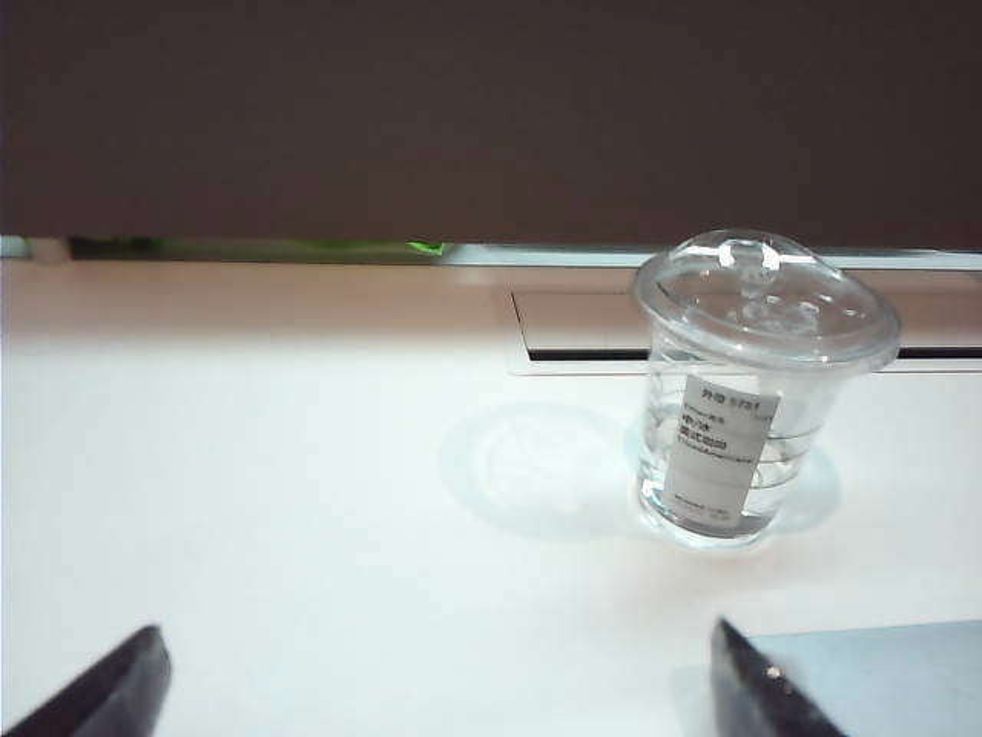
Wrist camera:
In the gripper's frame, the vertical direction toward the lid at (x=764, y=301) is down.
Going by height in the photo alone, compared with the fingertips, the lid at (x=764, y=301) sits higher.
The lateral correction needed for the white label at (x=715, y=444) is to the right.
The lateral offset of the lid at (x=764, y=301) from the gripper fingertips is 10 centimetres right.
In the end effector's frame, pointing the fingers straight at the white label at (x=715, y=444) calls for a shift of 9 centimetres right and 7 centimetres down.
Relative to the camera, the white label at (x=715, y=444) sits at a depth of 26 centimetres.
